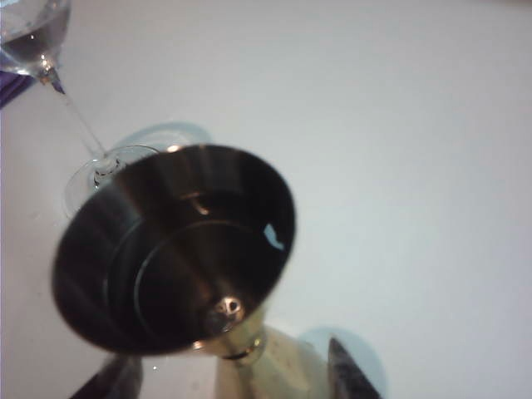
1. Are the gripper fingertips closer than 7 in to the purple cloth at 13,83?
no
